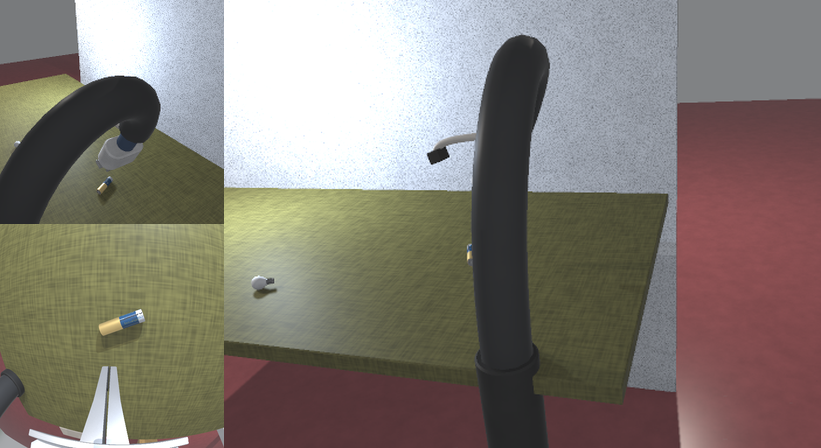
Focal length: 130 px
3D dist the battery at (121,322) to the surface at (103,329):
1.1 inches
depth of the battery at (121,322):
7.0 inches
the surface at (26,416) distance to camera:
65.1 inches
depth of the surface at (3,338):
10.0 inches
camera depth of the surface at (60,363):
9.5 inches
depth to the surface at (176,235):
5.5 inches
distance from the surface at (26,416) to the surface at (77,265):
101.0 inches
estimated depth of the surface at (77,265):
7.0 inches
